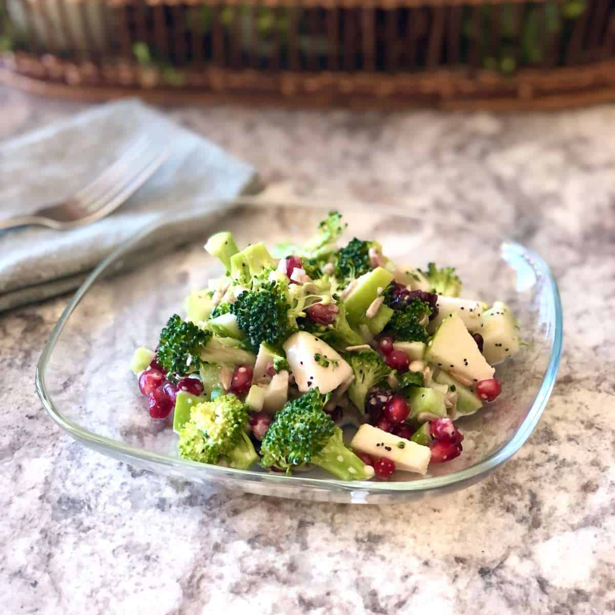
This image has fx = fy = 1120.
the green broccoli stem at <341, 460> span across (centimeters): 1
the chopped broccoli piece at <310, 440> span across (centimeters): 3
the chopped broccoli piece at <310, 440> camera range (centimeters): 39
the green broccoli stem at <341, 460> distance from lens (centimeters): 40
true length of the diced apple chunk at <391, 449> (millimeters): 28
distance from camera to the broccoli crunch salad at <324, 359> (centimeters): 41
